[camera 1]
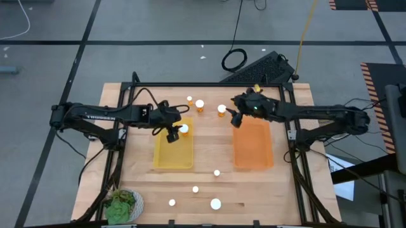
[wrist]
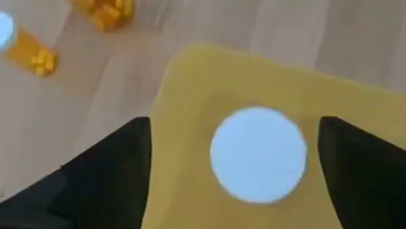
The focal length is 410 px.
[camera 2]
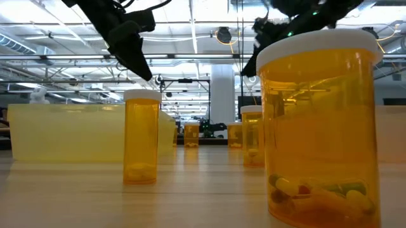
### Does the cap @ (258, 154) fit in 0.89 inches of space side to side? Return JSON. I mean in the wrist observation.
{"result": false}

